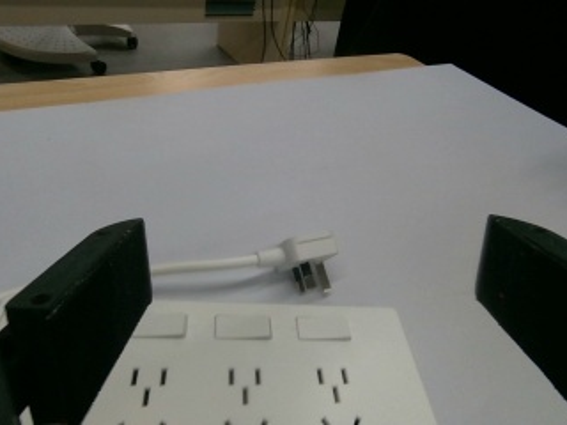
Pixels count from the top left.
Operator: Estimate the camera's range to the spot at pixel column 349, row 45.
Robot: around 145.4cm
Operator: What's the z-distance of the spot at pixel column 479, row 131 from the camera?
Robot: around 49.7cm
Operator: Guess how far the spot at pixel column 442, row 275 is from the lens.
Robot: around 29.4cm
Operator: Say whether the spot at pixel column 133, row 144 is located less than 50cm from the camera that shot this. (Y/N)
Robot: Y
